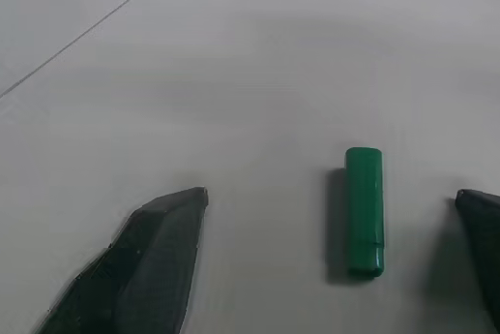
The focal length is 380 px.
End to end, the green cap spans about 3.1 cm.
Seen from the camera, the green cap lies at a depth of 9.4 cm.
